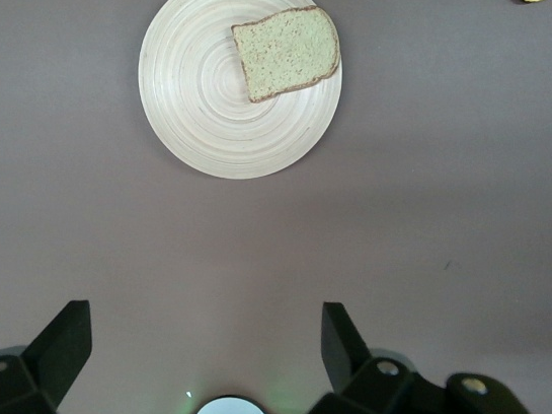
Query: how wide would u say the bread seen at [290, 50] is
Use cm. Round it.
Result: The bread seen at [290, 50]: about 14cm.
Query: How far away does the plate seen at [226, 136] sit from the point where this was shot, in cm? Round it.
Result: Around 63cm.
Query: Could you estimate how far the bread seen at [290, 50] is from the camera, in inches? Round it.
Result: 22in.
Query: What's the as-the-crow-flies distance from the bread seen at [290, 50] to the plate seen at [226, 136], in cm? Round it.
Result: Close to 16cm.
